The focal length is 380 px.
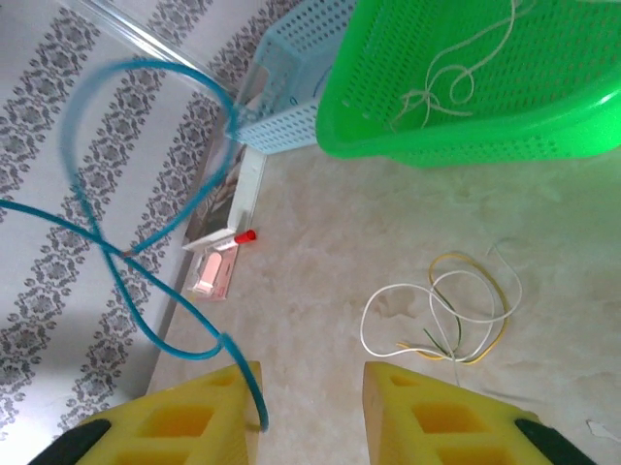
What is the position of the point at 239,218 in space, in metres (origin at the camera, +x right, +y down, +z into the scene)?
(-0.112, -0.028, 0.597)

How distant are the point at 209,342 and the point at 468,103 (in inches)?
18.18

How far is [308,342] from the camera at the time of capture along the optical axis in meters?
0.401

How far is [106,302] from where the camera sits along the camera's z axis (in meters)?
0.708

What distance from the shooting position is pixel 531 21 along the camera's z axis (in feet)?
1.070

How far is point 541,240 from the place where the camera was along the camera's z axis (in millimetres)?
258

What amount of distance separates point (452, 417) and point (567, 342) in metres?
0.201

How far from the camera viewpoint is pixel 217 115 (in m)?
0.876

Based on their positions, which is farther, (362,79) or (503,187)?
(362,79)

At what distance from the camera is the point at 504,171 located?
30.0 cm

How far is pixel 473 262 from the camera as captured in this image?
0.291 m

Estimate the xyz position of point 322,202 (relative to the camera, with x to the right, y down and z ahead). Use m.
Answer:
(0.015, -0.042, 0.476)

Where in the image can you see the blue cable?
(102, 242)

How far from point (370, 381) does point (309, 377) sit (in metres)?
0.316

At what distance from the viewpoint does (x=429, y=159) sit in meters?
0.314

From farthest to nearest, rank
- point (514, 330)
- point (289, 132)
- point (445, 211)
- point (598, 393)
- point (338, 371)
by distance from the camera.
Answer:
1. point (289, 132)
2. point (338, 371)
3. point (445, 211)
4. point (514, 330)
5. point (598, 393)

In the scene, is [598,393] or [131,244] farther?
[131,244]

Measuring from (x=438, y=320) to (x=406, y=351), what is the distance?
35mm
